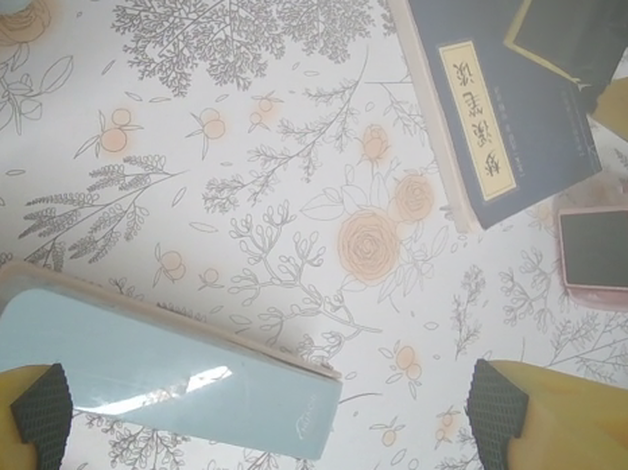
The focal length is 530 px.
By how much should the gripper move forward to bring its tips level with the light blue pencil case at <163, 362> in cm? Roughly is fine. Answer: 6
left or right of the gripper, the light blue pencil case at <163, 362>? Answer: left
